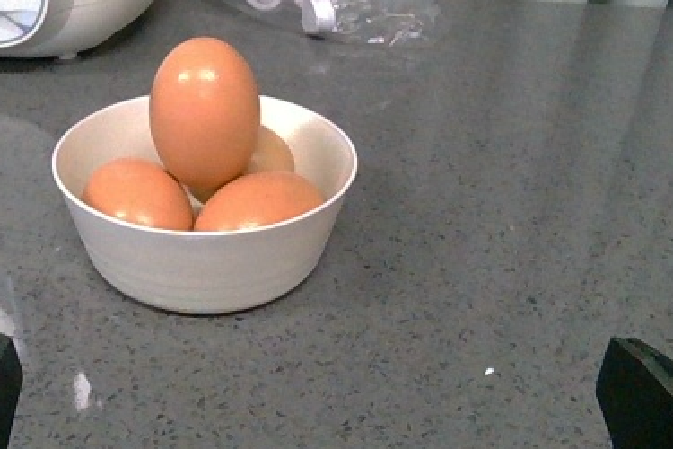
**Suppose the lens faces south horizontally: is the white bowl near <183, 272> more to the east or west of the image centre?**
east

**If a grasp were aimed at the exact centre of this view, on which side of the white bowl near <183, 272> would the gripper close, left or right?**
right

